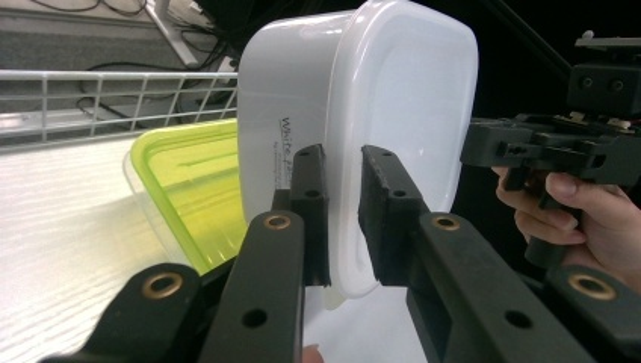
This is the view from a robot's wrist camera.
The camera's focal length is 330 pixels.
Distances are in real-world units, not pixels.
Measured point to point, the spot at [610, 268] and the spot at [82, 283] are 0.34 m apart.
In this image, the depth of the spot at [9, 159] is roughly 0.18 m.
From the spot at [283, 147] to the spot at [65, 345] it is 0.14 m.
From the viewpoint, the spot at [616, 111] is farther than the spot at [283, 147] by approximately 0.07 m.
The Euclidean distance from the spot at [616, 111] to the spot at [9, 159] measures 0.36 m.
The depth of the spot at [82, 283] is 0.17 m.
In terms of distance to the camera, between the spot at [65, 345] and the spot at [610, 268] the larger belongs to the spot at [610, 268].
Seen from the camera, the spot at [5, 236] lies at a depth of 0.16 m.
